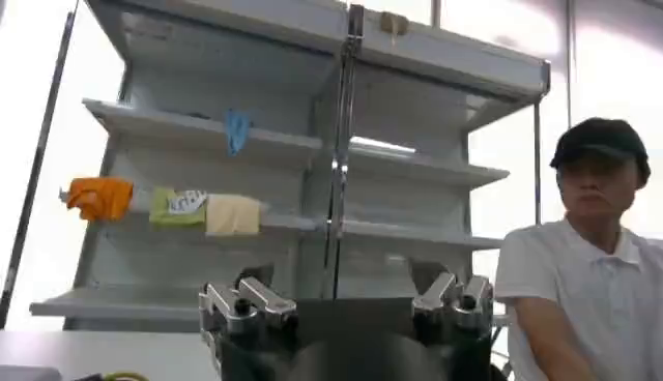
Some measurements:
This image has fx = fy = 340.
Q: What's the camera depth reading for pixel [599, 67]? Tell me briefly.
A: Close to 2.69 metres.
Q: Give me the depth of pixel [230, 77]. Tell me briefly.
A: Roughly 1.69 metres from the viewpoint.
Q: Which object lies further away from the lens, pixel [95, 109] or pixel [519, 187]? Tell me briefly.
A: I'd go with pixel [519, 187].
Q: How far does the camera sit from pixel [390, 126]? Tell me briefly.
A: 1.88 metres, roughly.
